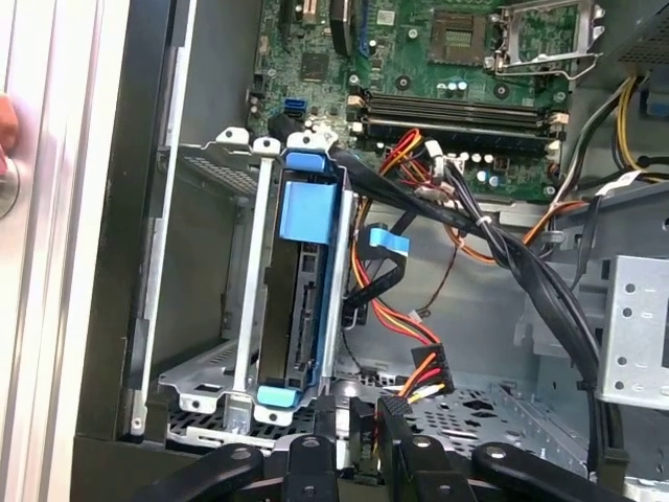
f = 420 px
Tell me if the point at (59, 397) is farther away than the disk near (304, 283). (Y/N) Y
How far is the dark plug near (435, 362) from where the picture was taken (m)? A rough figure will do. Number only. 0.20
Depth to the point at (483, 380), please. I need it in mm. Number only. 327
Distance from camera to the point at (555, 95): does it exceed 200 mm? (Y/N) Y
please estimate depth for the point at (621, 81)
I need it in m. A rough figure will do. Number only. 0.30
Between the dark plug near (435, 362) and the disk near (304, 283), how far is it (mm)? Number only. 74
